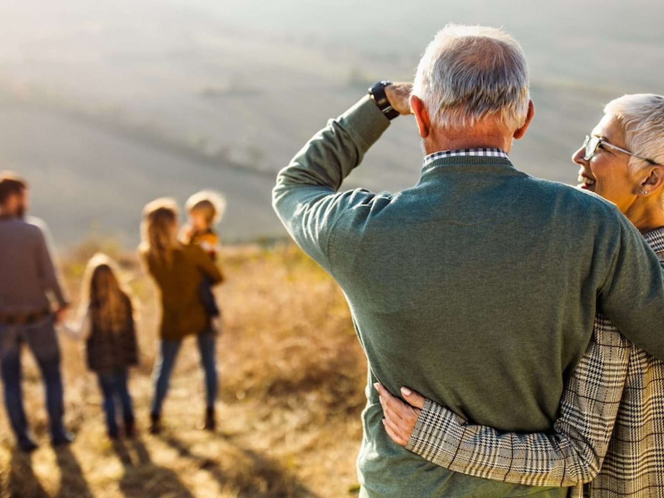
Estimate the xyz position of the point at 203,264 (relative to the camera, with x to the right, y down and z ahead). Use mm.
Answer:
(-791, 93, 4188)

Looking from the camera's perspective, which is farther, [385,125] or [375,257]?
[385,125]

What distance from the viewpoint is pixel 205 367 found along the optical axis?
14.3 ft

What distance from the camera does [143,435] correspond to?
14.5 ft

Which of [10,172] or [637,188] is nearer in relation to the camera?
[637,188]

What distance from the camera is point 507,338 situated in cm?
125

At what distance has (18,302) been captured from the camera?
405 cm

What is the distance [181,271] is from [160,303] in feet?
0.85

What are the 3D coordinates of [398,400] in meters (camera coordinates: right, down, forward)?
(0.13, 0.31, 1.37)

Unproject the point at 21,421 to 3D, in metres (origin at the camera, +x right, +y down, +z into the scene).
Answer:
(-1.93, 1.07, 4.22)

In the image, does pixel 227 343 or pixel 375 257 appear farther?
pixel 227 343

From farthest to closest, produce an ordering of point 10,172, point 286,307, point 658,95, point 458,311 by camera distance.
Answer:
point 286,307, point 10,172, point 658,95, point 458,311

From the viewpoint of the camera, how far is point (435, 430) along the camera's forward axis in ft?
4.35

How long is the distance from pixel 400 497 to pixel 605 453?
17.3 inches

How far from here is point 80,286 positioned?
9.66 metres

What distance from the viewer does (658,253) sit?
143 centimetres

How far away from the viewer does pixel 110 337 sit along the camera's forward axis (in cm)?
418

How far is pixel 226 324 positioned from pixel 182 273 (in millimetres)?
1876

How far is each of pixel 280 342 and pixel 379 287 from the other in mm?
3875

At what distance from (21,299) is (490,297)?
3554 millimetres

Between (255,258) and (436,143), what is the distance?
284 inches

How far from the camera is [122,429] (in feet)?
14.6

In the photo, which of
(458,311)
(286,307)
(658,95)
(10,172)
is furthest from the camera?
(286,307)
